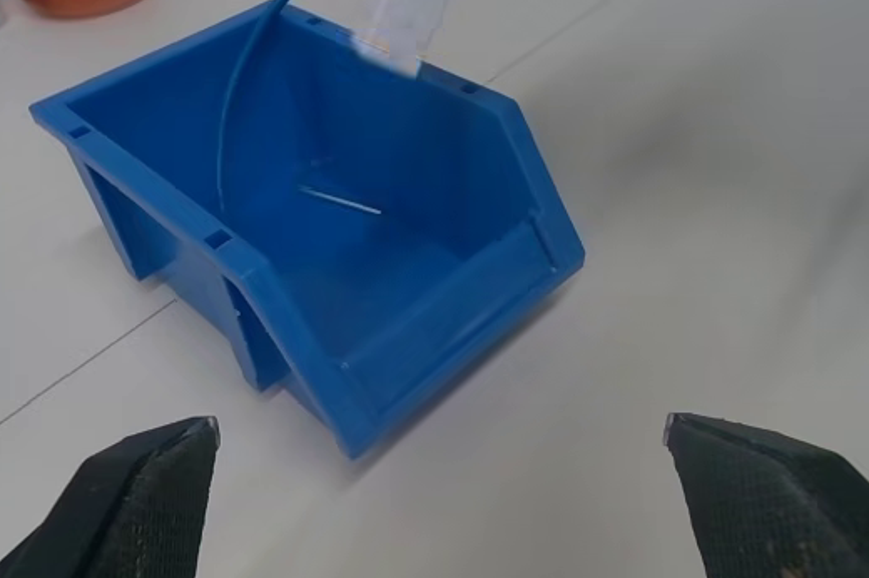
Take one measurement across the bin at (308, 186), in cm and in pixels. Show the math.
Actual span: about 14.2 cm
Opposite edges: (181, 297), (442, 70)
Span in pixels = sqrt((442 - 181)^2 + (297 - 70)^2) = 346 px
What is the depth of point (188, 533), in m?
0.09
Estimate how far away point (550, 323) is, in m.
0.27
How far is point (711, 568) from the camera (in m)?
0.09
